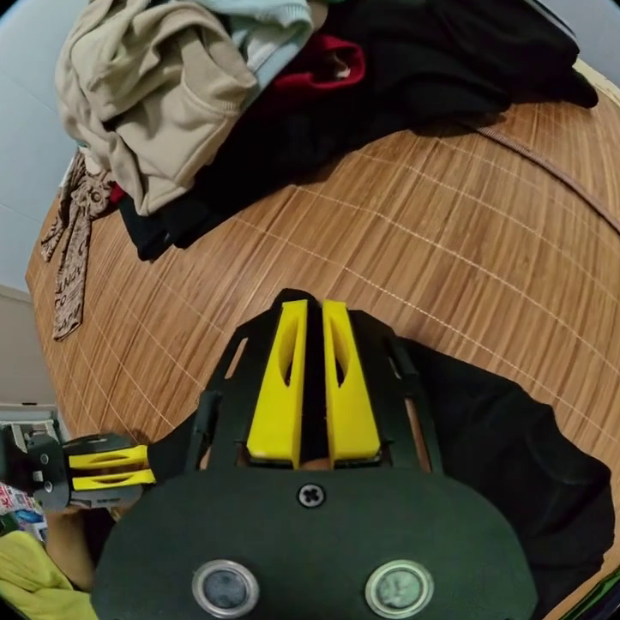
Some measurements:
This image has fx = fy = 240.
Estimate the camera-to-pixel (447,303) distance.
I'd estimate 20.1 centimetres.
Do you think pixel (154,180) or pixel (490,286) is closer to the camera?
Pixel (490,286) is nearer the lens.
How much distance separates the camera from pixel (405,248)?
Looks like 22.0 centimetres.
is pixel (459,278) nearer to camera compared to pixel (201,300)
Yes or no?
yes
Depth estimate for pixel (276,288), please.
It's about 25.0 centimetres away.
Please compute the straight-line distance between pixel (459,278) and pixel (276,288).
I get 18.5 centimetres.
